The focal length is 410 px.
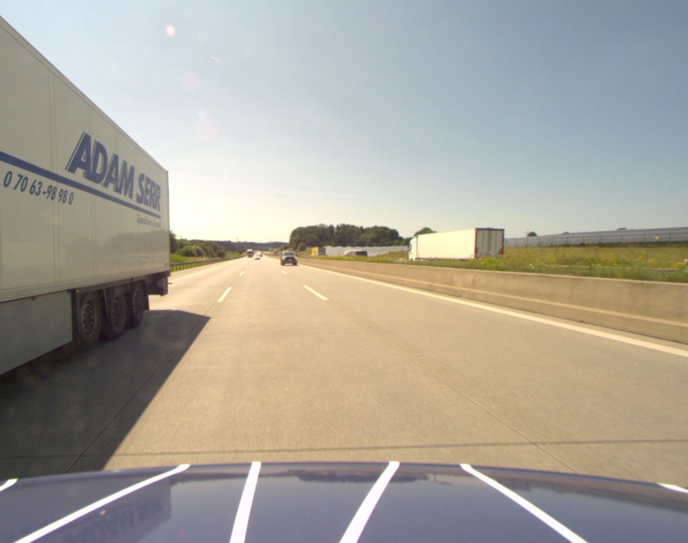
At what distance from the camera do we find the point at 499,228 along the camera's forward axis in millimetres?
38542

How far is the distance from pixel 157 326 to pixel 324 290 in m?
9.68

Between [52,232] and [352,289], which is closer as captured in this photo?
[52,232]

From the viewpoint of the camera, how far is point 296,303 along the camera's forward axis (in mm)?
13337

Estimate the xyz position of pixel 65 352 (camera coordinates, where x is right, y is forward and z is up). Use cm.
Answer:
(-375, 485, -111)

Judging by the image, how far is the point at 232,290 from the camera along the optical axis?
17.5 metres

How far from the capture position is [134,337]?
7.77 meters

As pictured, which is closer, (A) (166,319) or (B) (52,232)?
(B) (52,232)

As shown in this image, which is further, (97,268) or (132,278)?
(132,278)

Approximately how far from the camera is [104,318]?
635 centimetres

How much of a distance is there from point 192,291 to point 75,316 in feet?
41.1

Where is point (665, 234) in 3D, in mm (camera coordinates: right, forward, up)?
(39755, 62545, 4954)

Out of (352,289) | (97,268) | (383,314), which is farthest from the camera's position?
(352,289)

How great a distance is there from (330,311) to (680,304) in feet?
22.2

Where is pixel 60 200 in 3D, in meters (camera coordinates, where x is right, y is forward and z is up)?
(-3.65, 4.57, 0.91)

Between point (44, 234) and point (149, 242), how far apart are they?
4750 millimetres

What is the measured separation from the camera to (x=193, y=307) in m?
12.3

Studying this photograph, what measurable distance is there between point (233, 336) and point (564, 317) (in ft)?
22.6

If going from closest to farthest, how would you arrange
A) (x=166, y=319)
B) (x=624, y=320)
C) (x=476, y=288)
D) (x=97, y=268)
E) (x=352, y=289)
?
(x=97, y=268), (x=624, y=320), (x=166, y=319), (x=476, y=288), (x=352, y=289)

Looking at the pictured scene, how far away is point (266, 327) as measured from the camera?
355 inches

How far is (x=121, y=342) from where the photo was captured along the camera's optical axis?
7.25 metres

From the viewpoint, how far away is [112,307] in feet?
21.8

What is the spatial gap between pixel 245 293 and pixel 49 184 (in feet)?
40.3
